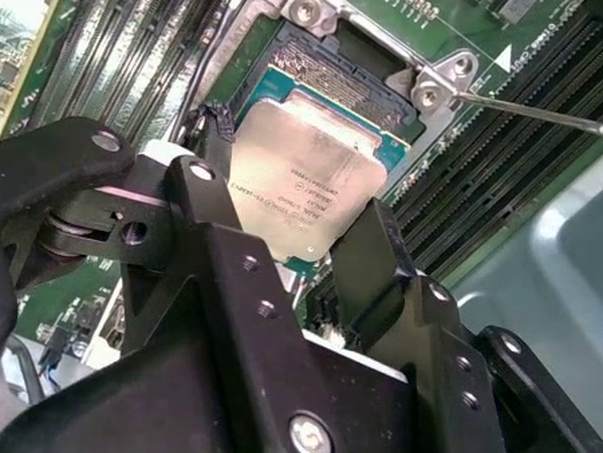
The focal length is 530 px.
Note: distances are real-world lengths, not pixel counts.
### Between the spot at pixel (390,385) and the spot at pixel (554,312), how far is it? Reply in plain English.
Roughly 4.4 inches in a straight line.

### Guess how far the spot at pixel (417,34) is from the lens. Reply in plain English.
It's about 6.4 inches away.

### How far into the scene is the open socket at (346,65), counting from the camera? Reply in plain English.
Around 6.4 inches.

